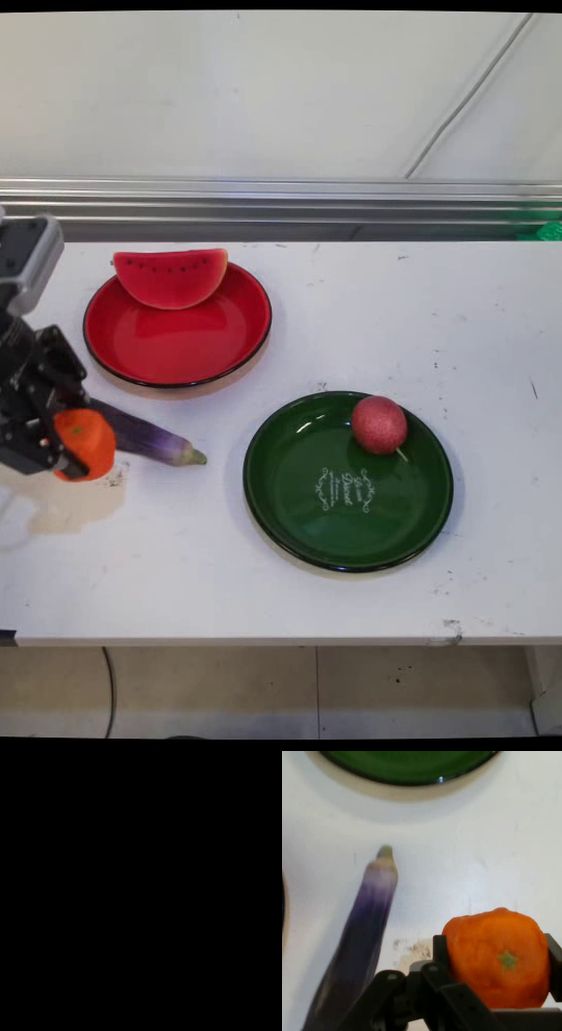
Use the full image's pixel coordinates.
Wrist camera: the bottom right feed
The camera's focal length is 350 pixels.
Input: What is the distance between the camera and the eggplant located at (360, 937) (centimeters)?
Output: 28.0cm
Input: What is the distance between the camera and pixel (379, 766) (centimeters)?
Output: 33.5cm
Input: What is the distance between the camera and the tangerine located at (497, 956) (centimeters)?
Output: 15.5cm
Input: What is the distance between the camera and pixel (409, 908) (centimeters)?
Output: 32.3cm
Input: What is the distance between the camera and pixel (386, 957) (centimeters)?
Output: 31.5cm
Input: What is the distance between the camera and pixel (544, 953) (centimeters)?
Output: 15.7cm
